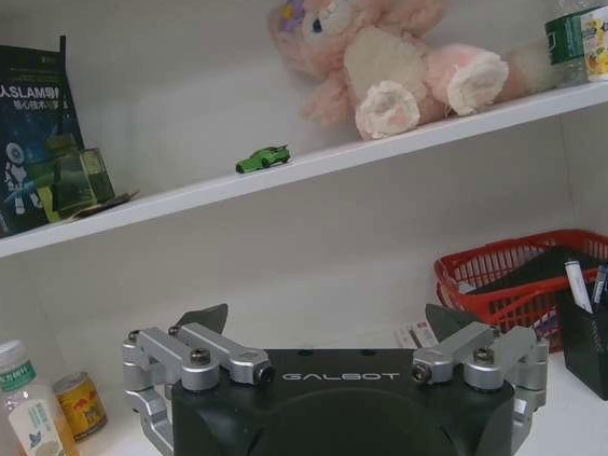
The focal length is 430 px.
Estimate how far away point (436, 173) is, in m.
0.696
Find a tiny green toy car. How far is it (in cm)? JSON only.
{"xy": [263, 159], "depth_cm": 52.3}
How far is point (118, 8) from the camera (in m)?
0.663
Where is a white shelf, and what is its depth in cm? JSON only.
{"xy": [315, 166], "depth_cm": 46.8}
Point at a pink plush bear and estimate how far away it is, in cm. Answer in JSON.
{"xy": [385, 41], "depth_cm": 55.8}
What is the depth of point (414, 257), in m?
0.726
